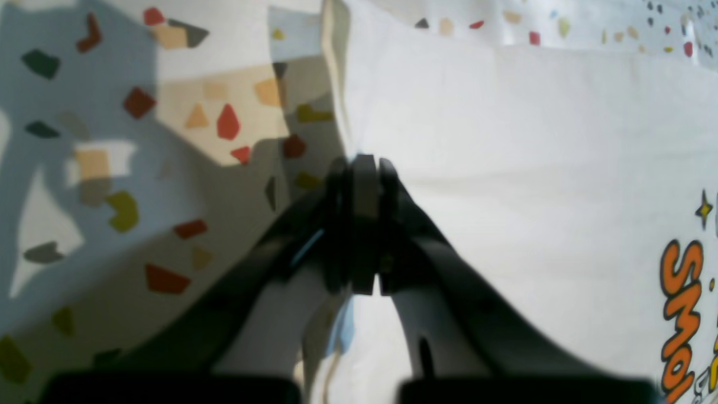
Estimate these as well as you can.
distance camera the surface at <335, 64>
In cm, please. 12.9cm
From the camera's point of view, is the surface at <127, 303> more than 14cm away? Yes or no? no
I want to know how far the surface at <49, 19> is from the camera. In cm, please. 9.5cm
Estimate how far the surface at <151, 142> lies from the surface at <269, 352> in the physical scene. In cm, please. 8.0cm
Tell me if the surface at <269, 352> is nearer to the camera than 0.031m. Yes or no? no
